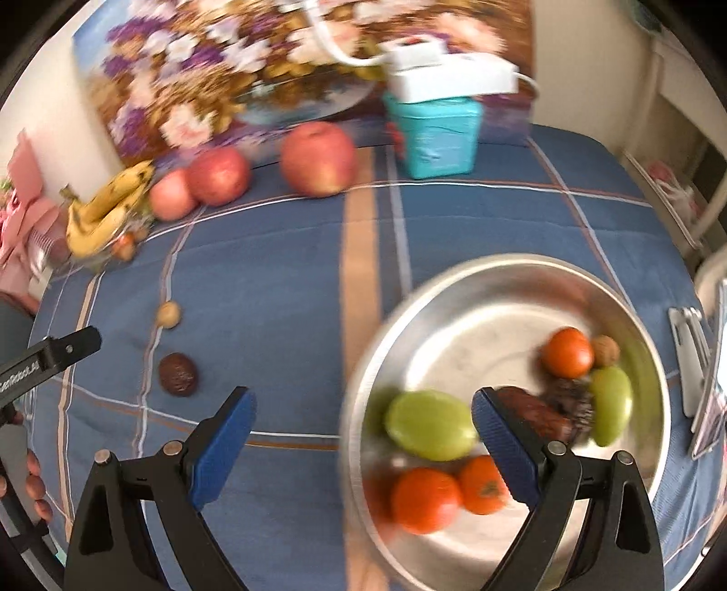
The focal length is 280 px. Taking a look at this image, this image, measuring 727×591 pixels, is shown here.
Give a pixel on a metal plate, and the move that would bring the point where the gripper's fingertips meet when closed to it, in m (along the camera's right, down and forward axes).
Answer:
(491,282), offset (0.084, -0.056, 0.041)

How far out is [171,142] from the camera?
259 mm

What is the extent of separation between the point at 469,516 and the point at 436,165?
0.29 m

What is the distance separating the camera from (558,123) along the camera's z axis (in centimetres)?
28.6

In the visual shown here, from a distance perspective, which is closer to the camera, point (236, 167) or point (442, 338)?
point (442, 338)

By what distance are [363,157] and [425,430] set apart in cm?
28.6

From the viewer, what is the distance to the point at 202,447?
2.57 inches

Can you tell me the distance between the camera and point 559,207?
218 mm

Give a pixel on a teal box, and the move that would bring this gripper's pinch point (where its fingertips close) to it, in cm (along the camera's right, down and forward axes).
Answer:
[432, 137], offset (6.1, -19.2, 7.8)

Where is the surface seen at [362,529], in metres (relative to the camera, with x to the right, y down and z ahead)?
(0.000, 0.111, 0.111)

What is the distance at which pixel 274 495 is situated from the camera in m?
0.15

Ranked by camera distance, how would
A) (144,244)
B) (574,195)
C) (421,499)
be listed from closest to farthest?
(421,499) < (574,195) < (144,244)

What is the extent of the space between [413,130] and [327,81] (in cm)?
12.7

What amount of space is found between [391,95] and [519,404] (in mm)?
268

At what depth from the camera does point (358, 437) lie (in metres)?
0.14

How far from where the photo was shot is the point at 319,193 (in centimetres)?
24.5

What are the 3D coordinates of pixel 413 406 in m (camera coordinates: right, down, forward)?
(0.027, 0.049, 0.139)

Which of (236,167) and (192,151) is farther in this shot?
(192,151)

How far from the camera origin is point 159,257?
266mm
